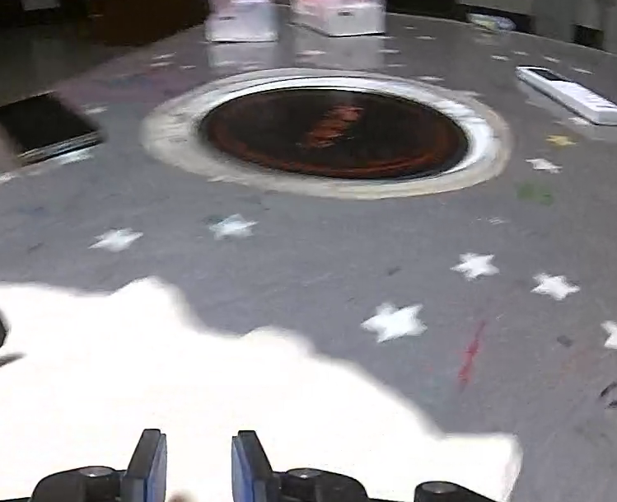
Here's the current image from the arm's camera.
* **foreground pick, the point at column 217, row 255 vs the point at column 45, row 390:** the point at column 45, row 390
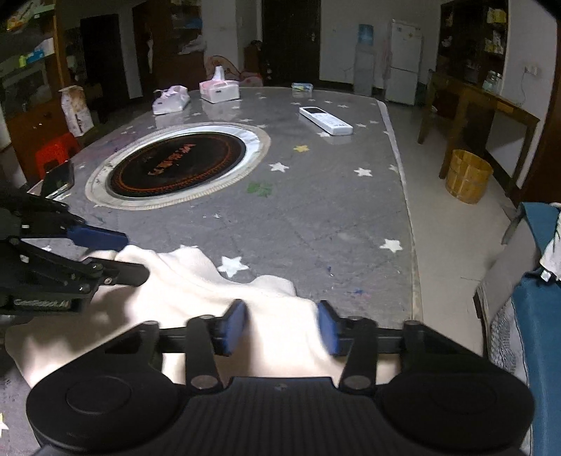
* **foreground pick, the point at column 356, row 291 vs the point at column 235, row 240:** the point at column 356, row 291
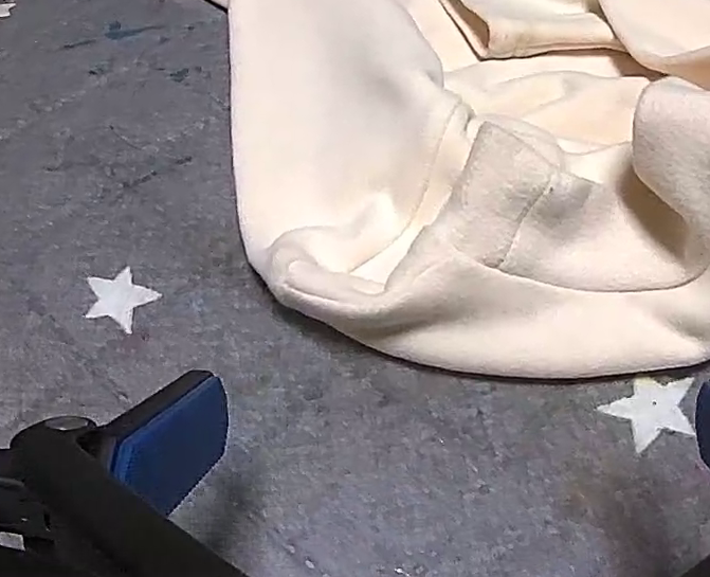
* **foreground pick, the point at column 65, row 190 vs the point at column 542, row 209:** the point at column 542, row 209
